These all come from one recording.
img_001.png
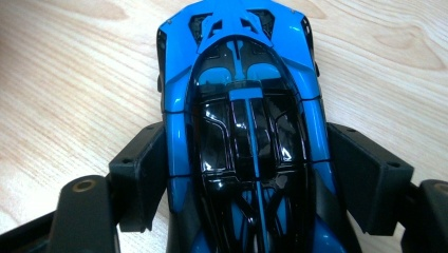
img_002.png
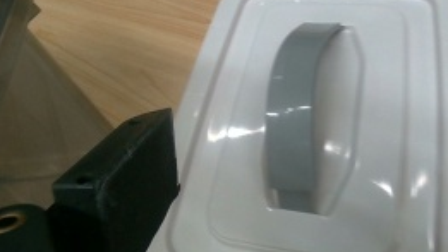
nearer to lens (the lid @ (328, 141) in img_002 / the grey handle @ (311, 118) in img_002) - The grey handle.
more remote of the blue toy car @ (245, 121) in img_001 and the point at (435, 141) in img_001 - The point at (435, 141) in img_001.
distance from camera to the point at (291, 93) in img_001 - 8.6 centimeters.
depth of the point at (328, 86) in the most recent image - 22.6 centimeters.
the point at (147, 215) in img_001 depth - 7.0 centimeters.
